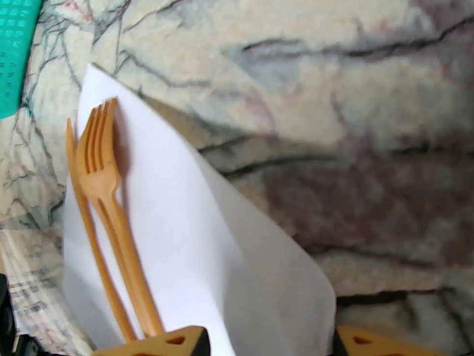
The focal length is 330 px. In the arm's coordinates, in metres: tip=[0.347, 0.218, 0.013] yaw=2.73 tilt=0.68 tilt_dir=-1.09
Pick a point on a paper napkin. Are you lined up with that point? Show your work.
Paper napkin: pixel (200, 251)
Spot straight below the gripper: (291, 305)
Gap right in the image ≈ -0.040 m
Gap up in the image ≈ 0.010 m
Image right, in the arm's axes = (cos(yaw), sin(yaw)) = (cos(2.73), sin(2.73)) = (-0.916, 0.400)
Image up, in the arm's axes = (-sin(yaw), cos(yaw)) = (-0.400, -0.916)
Move = gap right × image right + gap up × image up = -0.040 × (-0.916, 0.400) + 0.010 × (-0.400, -0.916) = (0.033, -0.025) m
Goal = tip + move = (0.347, 0.218) + (0.033, -0.025) = (0.380, 0.193) m
Distance to move = √(0.033² + (-0.025)²) = 0.041 m
Lined up (within 0.02 m)? 0.041 ≥ 0.02, so no
